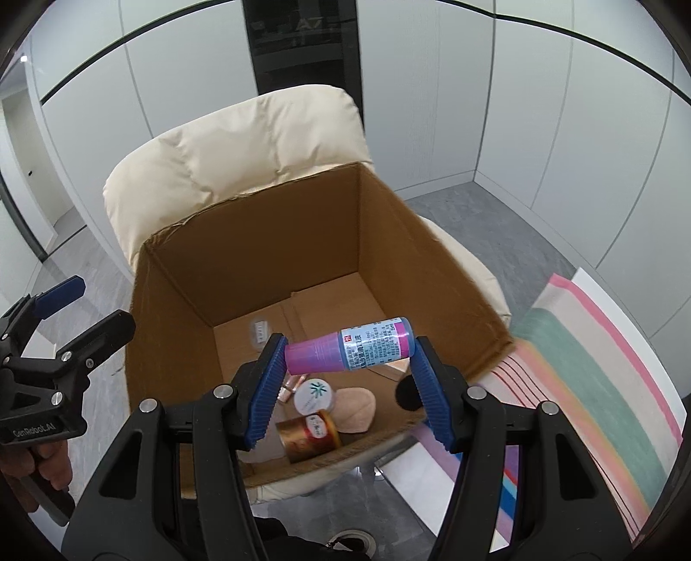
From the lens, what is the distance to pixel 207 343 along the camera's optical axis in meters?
0.366

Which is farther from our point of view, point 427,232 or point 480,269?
point 480,269

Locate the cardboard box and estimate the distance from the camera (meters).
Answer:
(276, 258), 0.373 meters

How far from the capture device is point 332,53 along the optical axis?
666 mm

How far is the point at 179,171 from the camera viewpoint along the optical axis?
0.375 metres

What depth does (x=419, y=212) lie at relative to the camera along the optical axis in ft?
4.120

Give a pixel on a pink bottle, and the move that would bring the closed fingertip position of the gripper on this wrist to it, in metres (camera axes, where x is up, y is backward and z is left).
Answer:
(352, 347), offset (0.006, 0.023, -0.001)

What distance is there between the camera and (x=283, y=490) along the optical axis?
268 mm

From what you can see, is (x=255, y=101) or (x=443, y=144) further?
(x=443, y=144)

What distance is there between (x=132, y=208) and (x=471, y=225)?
1.291 meters

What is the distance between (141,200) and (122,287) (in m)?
1.196

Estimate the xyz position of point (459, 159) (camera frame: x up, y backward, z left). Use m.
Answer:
(0.616, -1.265, -0.614)

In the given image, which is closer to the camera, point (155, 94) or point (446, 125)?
point (155, 94)

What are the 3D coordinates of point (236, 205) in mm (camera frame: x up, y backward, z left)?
(78, -284, 128)

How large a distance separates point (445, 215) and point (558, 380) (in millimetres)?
1063

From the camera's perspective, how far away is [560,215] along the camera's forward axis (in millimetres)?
941

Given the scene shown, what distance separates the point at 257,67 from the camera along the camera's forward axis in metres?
0.612

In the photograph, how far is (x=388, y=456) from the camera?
270 mm

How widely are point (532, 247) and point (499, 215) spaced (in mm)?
262
